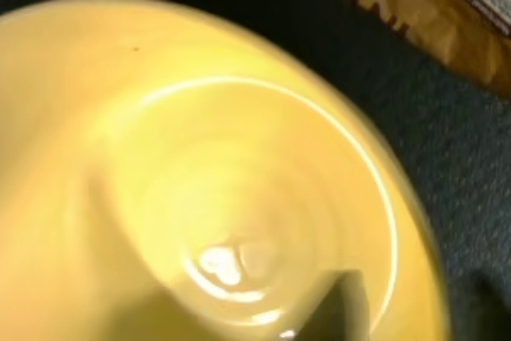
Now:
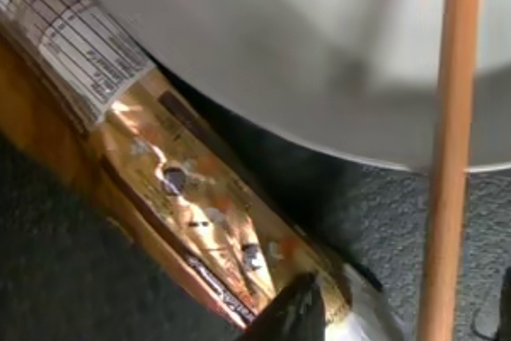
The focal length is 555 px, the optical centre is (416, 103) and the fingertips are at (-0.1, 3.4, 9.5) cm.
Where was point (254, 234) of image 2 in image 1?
out of view
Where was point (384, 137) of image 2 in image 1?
out of view
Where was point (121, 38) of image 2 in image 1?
out of view
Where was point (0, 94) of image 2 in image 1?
[435, 25]
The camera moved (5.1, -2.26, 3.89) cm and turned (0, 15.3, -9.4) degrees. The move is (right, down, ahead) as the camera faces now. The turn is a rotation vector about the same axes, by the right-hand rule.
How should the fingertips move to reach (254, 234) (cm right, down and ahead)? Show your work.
Same point in image 1: out of view, so can't triangulate
Depth ≈ 10.3 cm
Right of the camera = (x − centre x) × depth ÷ focal length = (254 − 416) × 10.3 ÷ 555 = -3.0 cm
Down from the camera = (y − centre y) × depth ÷ focal length = (234 − 103) × 10.3 ÷ 555 = 2.4 cm
Offset = (right, down, depth) − fingertips = (-3.0, 2.4, 10.3) − (-0.1, 3.4, 9.5) = (-2.9, -1.0, 0.8) cm
Between the fingers? maybe
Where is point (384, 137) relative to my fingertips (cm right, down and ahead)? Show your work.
Same point in image 1: out of view, so can't triangulate
Depth ≈ 13.0 cm
Right of the camera = (x − centre x) × depth ÷ focal length = (384 − 416) × 13.0 ÷ 555 = -0.7 cm
Down from the camera = (y − centre y) × depth ÷ focal length = (137 − 103) × 13.0 ÷ 555 = 0.8 cm
Offset = (right, down, depth) − fingertips = (-0.7, 0.8, 13.0) − (-0.1, 3.4, 9.5) = (-0.6, -2.6, 3.5) cm
Between the fingers? no
